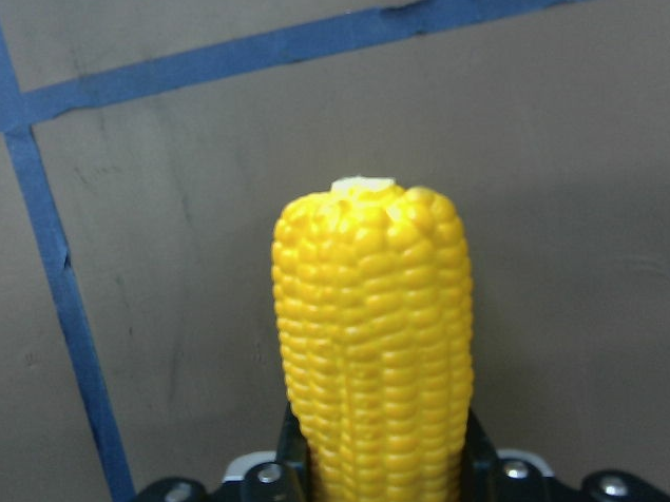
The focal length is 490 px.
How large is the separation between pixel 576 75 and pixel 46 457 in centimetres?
22.0

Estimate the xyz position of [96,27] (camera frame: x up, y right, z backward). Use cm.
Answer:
(6.9, -7.4, -15.1)

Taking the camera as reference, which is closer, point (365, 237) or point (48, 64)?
point (365, 237)

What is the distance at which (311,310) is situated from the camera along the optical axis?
11.4 centimetres

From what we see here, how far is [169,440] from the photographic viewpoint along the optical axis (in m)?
0.17

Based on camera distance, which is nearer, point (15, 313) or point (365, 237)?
point (365, 237)

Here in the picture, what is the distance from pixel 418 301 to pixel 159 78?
0.11 m

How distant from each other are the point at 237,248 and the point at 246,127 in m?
0.04

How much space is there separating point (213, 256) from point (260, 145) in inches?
1.55

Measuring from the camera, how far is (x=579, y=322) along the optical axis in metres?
0.15

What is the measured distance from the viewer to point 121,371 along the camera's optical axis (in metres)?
0.17

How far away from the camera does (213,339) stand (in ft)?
0.54

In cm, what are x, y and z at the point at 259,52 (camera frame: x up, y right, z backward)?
(6.0, -2.3, -14.7)

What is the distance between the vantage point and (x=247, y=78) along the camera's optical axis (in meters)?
0.15

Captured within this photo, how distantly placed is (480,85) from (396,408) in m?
0.09

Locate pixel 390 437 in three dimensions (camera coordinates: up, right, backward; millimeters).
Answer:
(-45, 13, -117)

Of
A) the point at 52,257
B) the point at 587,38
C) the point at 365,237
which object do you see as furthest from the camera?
the point at 52,257

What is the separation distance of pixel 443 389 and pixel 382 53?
0.10 metres

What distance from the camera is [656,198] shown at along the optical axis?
0.14 meters

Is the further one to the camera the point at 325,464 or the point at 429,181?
the point at 429,181

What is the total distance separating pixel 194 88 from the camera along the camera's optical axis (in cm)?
15.1

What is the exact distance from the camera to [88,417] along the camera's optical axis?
0.17m

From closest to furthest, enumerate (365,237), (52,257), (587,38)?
(365,237) → (587,38) → (52,257)
